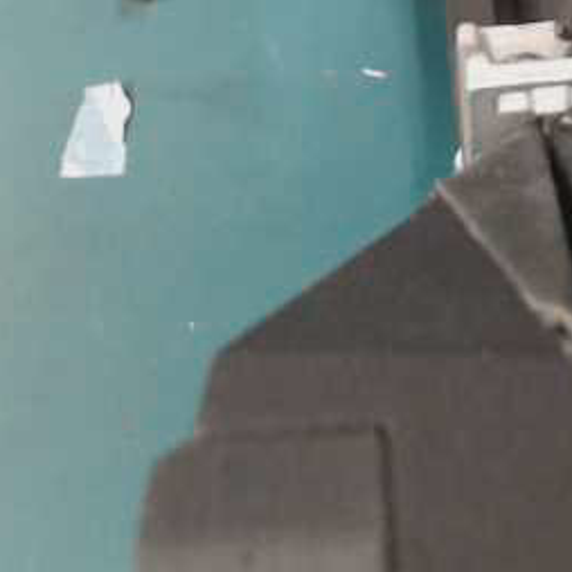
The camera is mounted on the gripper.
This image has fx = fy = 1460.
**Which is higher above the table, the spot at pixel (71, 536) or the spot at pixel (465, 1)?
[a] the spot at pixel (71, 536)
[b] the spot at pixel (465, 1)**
b

